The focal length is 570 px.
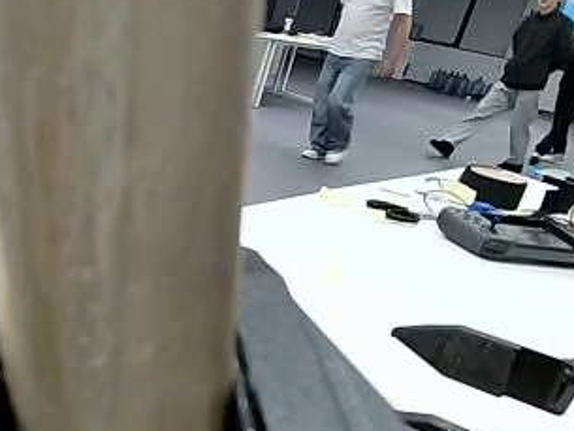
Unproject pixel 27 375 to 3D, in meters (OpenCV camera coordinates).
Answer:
(-0.027, 0.017, 0.056)

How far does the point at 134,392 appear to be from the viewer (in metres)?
0.058

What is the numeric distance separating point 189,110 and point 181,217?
0.034 feet

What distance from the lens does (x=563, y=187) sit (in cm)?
102.5

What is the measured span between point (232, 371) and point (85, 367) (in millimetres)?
16

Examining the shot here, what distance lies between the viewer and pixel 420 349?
1.023ft

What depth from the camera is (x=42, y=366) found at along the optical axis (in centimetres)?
5.5

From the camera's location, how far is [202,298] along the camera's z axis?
0.058 meters

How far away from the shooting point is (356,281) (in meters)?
0.620

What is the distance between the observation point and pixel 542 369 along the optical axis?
304 millimetres

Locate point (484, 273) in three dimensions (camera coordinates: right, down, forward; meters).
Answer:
(0.230, 0.071, 0.759)

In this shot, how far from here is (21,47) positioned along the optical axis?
0.160 feet
